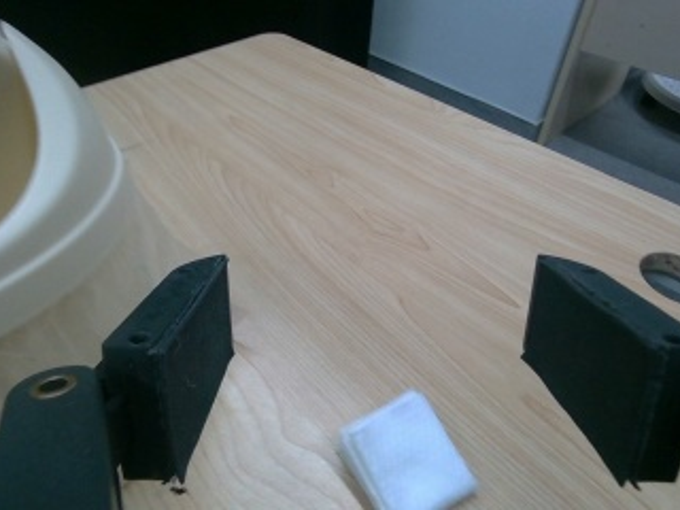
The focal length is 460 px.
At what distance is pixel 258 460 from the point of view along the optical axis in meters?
0.223

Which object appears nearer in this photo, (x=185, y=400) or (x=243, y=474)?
(x=185, y=400)

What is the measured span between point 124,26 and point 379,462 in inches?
49.44

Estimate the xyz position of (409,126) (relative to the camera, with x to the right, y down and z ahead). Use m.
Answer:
(0.068, -0.126, 0.452)

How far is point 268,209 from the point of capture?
1.176 feet

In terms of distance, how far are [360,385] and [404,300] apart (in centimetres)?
6.7

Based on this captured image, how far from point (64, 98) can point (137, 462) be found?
120 millimetres

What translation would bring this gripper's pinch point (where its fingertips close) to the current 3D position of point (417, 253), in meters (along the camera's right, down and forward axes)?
(0.046, -0.007, 0.213)

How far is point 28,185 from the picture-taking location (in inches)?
5.00

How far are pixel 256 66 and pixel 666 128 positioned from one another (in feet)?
5.596

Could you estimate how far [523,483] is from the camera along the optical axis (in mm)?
217

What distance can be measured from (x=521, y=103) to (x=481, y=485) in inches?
60.23

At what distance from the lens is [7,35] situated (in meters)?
0.135

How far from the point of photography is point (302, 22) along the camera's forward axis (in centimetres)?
145.4

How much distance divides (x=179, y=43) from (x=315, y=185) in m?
1.097

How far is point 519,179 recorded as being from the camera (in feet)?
1.281

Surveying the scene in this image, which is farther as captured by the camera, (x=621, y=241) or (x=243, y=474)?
(x=621, y=241)

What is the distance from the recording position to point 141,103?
48.4 cm

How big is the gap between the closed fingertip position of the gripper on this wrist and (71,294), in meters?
0.093

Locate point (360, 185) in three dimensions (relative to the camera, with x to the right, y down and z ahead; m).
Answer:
(0.017, -0.057, 0.382)

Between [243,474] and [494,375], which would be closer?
[243,474]

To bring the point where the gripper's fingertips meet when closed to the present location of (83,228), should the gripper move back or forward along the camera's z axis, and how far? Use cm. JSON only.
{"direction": "forward", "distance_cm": 2.5}

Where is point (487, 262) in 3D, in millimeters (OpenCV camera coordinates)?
(102, 5, 320)

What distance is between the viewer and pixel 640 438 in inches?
2.73

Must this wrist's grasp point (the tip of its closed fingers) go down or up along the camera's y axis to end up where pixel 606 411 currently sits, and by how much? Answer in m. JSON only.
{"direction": "down", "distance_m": 0.019}

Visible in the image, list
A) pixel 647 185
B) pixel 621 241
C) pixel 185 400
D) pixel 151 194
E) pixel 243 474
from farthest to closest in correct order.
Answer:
pixel 647 185, pixel 151 194, pixel 621 241, pixel 243 474, pixel 185 400

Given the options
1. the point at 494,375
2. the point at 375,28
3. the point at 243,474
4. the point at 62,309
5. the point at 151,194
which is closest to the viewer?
the point at 62,309
